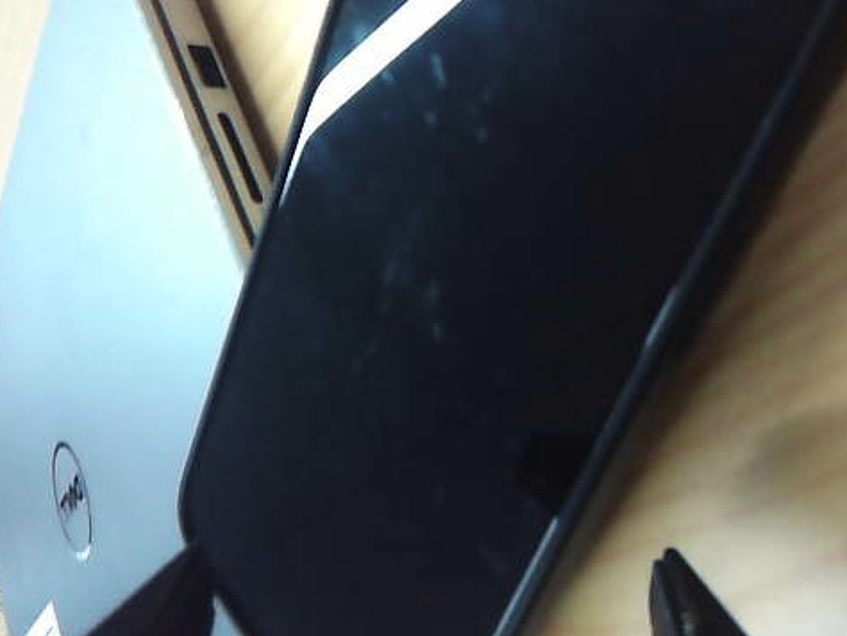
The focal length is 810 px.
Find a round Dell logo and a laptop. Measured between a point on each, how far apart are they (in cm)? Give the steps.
Round Dell logo: at (70, 493), depth ≈ 28.0 cm
Laptop: at (138, 184), depth ≈ 20.7 cm
Gap in the image plane ≈ 11.4 cm
Depth gap = 28.0 - 20.7 = 7.3 cm
Distance = √(gap in the image plane² + depth gap²) = √(11.4² + 7.3²) = 13.5 cm
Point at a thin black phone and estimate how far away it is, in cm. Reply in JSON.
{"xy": [587, 38], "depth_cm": 10.3}
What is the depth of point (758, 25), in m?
0.09
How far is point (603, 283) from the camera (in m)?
0.10
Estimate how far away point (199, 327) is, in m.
0.19
